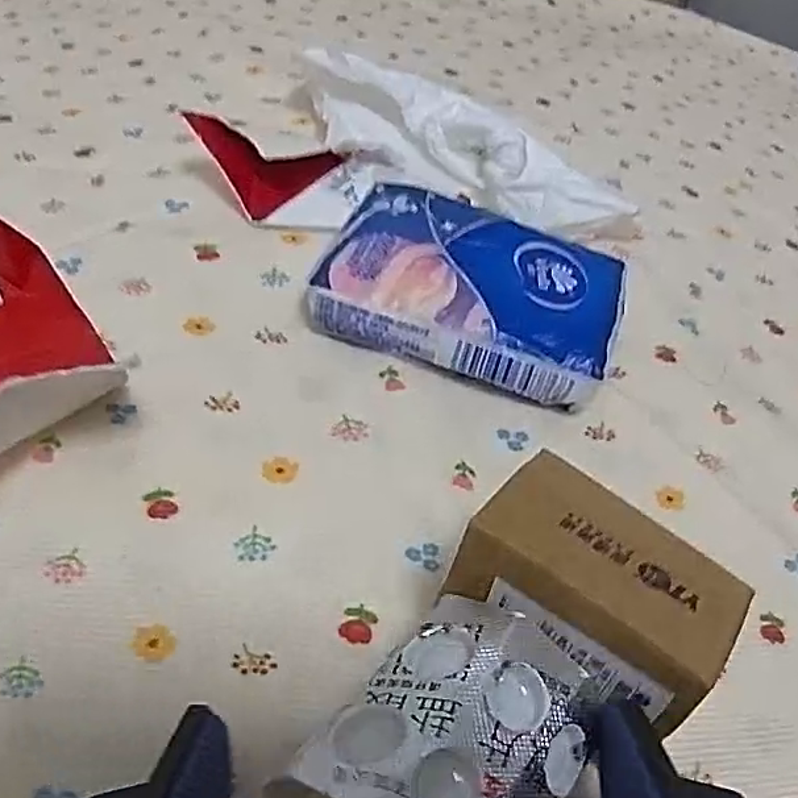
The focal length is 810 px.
With left and right reversed by mistake, which of the blue wrapper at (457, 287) or the red-and-white torn packet at (3, 352) would be picked as 'the one on the left'?
(A) the blue wrapper (B) the red-and-white torn packet
A
If the blue wrapper were exchanged with the red-and-white torn packet at (3, 352), would the blue wrapper have to travel rightward in the camera's view?
(A) no (B) yes
A
